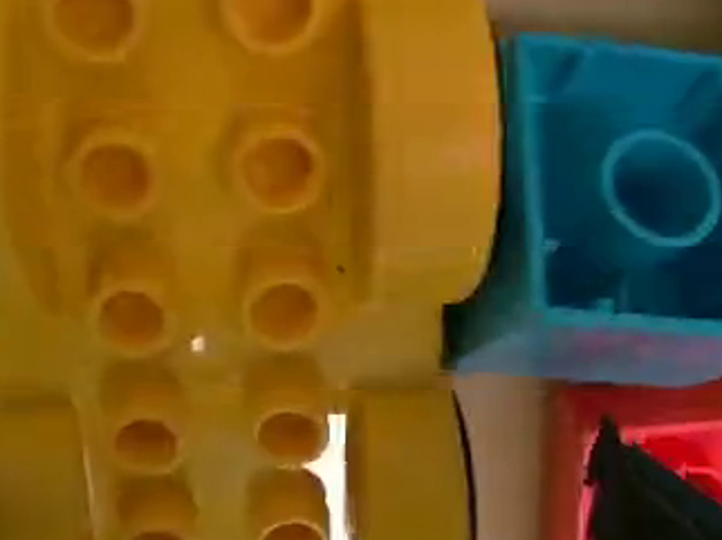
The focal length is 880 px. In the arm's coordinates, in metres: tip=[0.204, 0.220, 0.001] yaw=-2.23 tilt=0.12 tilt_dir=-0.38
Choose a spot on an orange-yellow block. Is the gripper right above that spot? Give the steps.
Orange-yellow block: at (189, 151)
Going straight down, the gripper lands at: (280, 486)
Gap right in the picture ≈ -0.009 m
Gap up in the picture ≈ 0.037 m
Picture right, in the arm's axes = (cos(yaw), sin(yaw)) = (cos(-2.23), sin(-2.23)) = (-0.612, -0.790)
Picture up, in the arm's axes = (-sin(yaw), cos(yaw)) = (0.790, -0.612)
Move = gap right × picture right + gap up × picture up = -0.009 × (-0.612, -0.790) + 0.037 × (0.790, -0.612) = (0.035, -0.016) m
Target = tip + move = (0.204, 0.220) + (0.035, -0.016) = (0.239, 0.204) m
Distance to move = √(0.035² + (-0.016)²) = 0.038 m
Lined up (within 0.02 m)? 0.038 ≥ 0.02, so no
